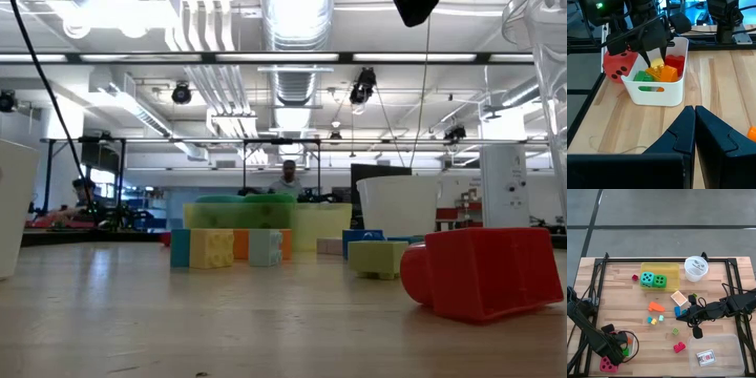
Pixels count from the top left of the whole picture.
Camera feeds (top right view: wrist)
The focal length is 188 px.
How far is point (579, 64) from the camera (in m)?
2.078
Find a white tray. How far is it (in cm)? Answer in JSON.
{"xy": [654, 91], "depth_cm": 42.0}
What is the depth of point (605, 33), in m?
0.561
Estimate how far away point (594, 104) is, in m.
0.460
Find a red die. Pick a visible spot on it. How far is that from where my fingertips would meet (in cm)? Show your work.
Where the fingertips would meet: pixel (696, 116), depth ≈ 10.9 cm
Red die: pixel (616, 65), depth ≈ 47.2 cm
Forward = object depth - fingertip depth = 47.2 - 10.9 = 36.3 cm
Right of the fingertips ≈ -16.7 cm
Down from the fingertips ≈ -6.6 cm
Distance = sqrt(forward^2 + right^2 + down^2) = sqrt(36.3^2 + (-16.7)^2 + (-6.6)^2) = 40.5 cm
